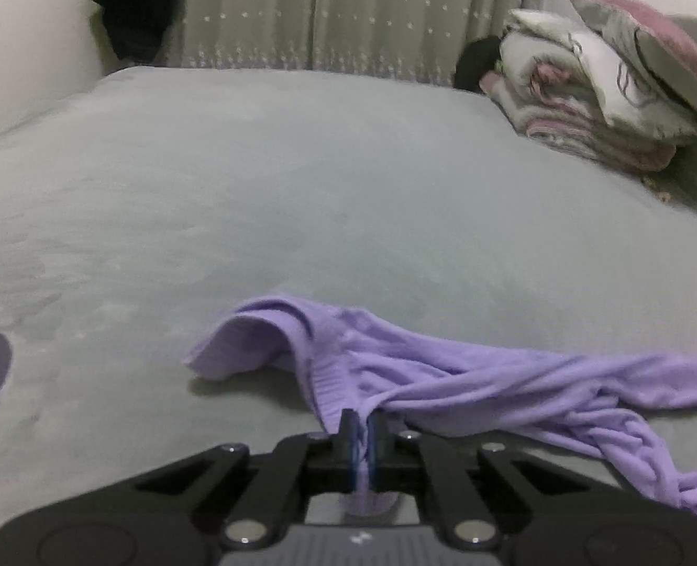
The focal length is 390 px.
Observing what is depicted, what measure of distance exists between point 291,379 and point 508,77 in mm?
1128

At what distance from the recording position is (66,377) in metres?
0.213

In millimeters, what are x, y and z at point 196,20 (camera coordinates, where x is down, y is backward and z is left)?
(-1600, -1843, 904)

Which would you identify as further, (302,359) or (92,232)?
(92,232)

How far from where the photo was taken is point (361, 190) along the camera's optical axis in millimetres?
466

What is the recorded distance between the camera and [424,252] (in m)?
0.371

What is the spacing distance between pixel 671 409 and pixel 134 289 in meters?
0.462

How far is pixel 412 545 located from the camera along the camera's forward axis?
56 millimetres

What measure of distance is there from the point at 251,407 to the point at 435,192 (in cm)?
37.2

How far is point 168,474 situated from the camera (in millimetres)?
79

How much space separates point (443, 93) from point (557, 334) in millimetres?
1160

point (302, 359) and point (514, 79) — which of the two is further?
point (514, 79)

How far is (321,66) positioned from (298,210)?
6.808 feet

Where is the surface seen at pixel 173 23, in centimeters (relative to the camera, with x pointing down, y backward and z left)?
(-159.7, -181.8, 105.0)

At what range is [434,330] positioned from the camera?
0.285 m

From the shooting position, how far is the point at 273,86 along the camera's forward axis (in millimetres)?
1017

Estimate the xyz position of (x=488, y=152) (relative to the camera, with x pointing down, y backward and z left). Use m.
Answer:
(-0.254, -0.691, -0.263)

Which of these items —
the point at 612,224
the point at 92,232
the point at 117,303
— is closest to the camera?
the point at 117,303

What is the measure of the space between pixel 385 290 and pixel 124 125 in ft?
2.287

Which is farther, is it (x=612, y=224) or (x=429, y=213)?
(x=612, y=224)

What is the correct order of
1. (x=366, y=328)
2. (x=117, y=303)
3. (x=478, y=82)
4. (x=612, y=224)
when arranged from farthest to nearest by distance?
(x=478, y=82) > (x=612, y=224) > (x=117, y=303) > (x=366, y=328)

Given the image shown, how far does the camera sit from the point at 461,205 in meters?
0.468

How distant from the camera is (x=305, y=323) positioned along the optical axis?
8.24 inches
